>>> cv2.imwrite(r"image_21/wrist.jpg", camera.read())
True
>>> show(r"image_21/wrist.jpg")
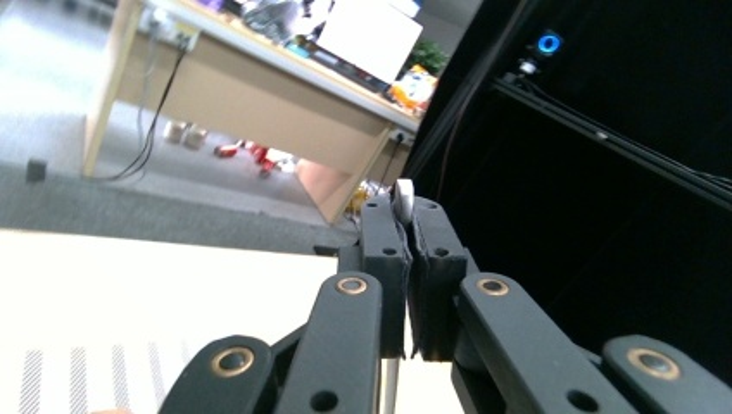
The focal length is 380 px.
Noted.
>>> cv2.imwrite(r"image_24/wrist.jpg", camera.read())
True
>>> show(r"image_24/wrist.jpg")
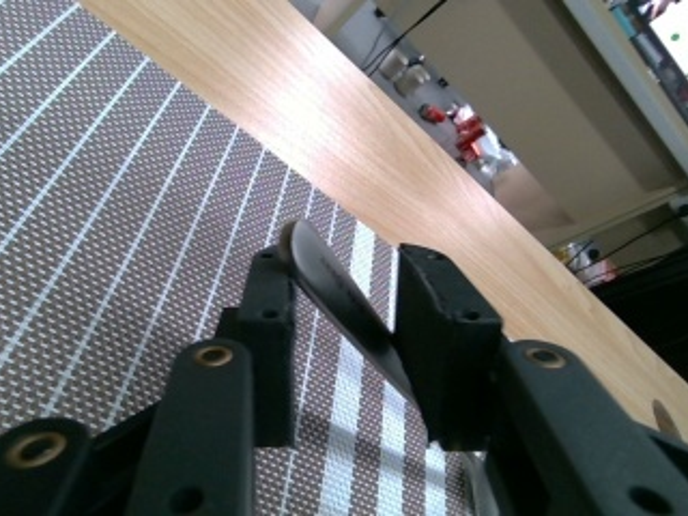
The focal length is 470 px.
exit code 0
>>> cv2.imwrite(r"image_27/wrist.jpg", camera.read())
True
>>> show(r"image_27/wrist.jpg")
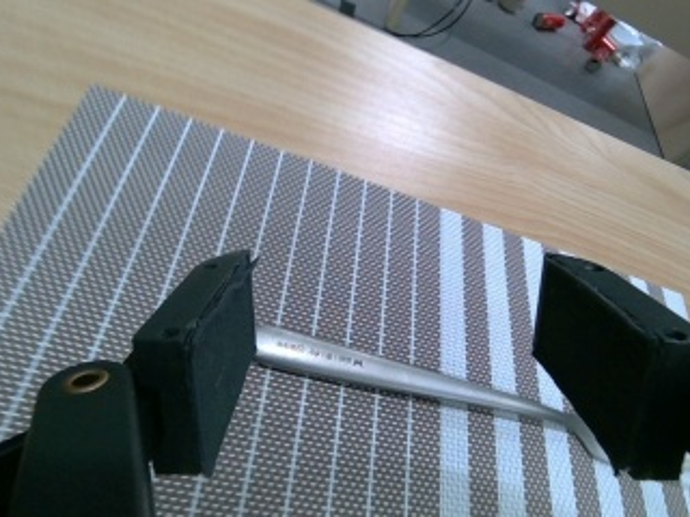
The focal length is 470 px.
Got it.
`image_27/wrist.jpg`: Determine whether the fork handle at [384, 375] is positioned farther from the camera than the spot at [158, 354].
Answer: yes
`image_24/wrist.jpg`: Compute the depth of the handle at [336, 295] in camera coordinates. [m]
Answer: 0.10
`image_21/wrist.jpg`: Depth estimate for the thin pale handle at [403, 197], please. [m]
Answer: 0.10
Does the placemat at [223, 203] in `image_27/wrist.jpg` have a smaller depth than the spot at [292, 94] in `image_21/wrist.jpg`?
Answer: yes
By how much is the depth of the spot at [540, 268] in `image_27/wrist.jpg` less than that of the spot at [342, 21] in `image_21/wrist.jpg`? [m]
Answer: 1.68
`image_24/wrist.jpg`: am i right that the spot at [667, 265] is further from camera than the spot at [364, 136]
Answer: yes
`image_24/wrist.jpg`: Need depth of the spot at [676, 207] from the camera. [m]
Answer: 1.69
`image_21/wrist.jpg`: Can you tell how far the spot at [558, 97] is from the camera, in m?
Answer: 1.33
